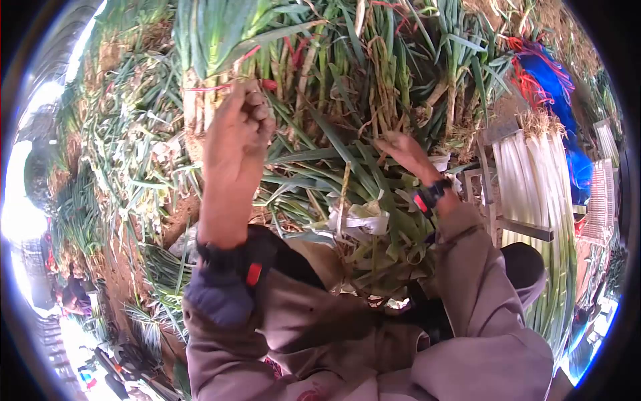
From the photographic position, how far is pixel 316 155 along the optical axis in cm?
61.0

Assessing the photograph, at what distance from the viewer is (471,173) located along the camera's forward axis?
638mm

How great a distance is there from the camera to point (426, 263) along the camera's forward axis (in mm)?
507

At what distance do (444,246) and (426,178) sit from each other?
147 millimetres

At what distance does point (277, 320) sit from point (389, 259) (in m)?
0.310

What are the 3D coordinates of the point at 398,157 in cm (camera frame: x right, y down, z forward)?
(17.8, -9.6, 43.4)

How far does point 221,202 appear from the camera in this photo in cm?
20.6

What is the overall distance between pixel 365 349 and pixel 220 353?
258 mm

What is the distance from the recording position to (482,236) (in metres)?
0.268

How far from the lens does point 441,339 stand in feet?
1.022

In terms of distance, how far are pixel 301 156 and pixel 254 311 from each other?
45.4 cm

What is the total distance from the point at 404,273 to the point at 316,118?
0.539 meters

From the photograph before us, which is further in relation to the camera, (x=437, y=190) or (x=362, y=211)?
(x=362, y=211)

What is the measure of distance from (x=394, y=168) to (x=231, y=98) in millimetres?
513

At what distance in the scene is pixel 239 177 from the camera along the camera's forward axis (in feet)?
0.696

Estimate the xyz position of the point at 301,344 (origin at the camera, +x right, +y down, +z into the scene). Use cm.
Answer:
(-3.7, 29.0, 33.6)

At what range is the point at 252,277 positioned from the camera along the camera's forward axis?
0.238m

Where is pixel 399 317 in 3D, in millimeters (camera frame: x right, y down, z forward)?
(170, 252, 364)

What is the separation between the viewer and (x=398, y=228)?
497 mm
